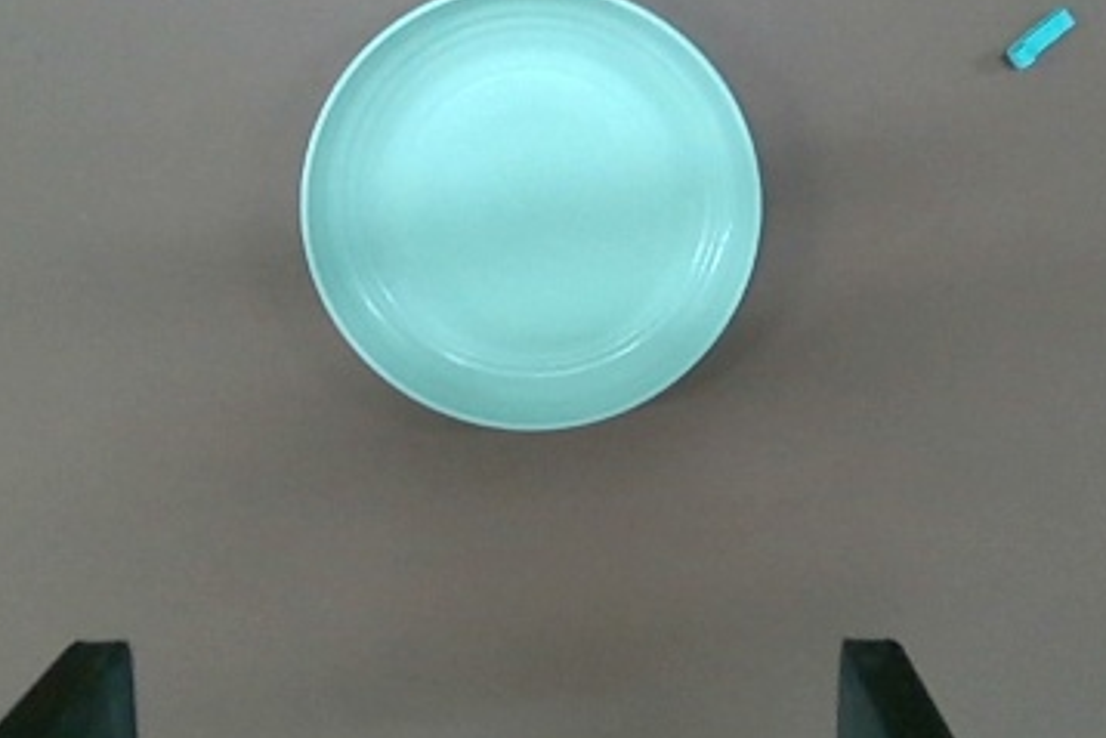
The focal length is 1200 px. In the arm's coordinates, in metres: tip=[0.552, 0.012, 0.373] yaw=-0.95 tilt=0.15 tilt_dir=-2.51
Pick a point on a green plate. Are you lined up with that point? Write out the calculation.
Green plate: at (532, 189)
Where the gripper would land: (540, 160)
Error right in the picture ≈ -0.004 m
Error up in the picture ≈ -0.013 m
Picture right, in the arm's axes = (cos(yaw), sin(yaw)) = (cos(-0.95), sin(-0.95)) = (0.582, -0.813)
Picture up, in the arm's axes = (-sin(yaw), cos(yaw)) = (0.813, 0.582)
Move = error right · picture right + error up · picture up = -0.004 · (0.582, -0.813) + (-0.013) · (0.813, 0.582) = (-0.013, -0.004) m
Target = tip + move = (0.552, 0.012) + (-0.013, -0.004) = (0.539, 0.008) m
Distance to move = √((-0.013)² + (-0.004)²) = 0.014 m
Lined up (within 0.02 m)? 0.014 < 0.02, so yes
